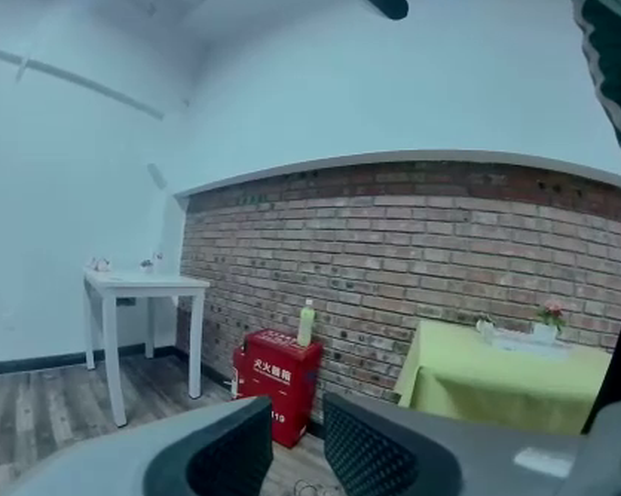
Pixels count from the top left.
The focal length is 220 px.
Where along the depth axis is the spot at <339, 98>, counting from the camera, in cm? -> approx. 106 cm
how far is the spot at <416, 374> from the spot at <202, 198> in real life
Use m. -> approx. 1.81 m
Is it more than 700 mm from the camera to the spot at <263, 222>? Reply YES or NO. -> YES
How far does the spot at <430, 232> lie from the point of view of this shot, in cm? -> approx. 91 cm
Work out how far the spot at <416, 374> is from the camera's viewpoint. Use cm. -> approx. 33 cm
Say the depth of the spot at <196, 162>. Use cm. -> approx. 155 cm
